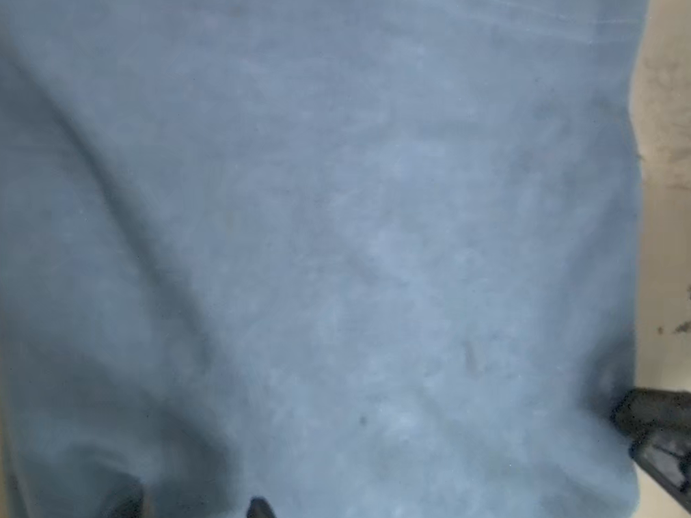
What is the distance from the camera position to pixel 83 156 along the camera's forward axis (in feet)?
0.25

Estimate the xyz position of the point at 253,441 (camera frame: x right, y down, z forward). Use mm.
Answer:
(-21, 39, 102)

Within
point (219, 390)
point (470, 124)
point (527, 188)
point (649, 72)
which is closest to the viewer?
point (219, 390)

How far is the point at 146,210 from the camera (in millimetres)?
81

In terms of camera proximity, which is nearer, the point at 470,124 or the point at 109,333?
the point at 109,333

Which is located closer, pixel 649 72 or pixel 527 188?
pixel 527 188

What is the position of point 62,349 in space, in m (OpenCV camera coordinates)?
(-0.055, 0.017, 0.078)

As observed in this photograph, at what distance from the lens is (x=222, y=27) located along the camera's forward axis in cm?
8.6

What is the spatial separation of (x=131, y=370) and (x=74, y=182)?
37mm

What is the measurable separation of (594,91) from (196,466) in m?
0.17

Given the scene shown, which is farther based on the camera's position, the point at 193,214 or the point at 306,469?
the point at 306,469

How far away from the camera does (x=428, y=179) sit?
12.7 centimetres

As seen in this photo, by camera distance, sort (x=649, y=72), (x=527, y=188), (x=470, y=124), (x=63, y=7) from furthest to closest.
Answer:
1. (x=649, y=72)
2. (x=527, y=188)
3. (x=470, y=124)
4. (x=63, y=7)

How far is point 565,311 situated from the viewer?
179mm

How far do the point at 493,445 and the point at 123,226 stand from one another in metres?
0.13

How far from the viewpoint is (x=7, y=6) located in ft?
0.22

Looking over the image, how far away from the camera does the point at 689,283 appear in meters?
0.31

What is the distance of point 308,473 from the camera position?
112 millimetres

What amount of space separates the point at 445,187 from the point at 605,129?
8.7 cm

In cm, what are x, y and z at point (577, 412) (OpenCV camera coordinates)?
(7.4, 4.9, 18.8)

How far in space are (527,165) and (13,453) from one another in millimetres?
155

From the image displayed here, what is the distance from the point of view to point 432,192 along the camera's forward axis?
129mm

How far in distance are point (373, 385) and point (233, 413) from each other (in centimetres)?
3.7
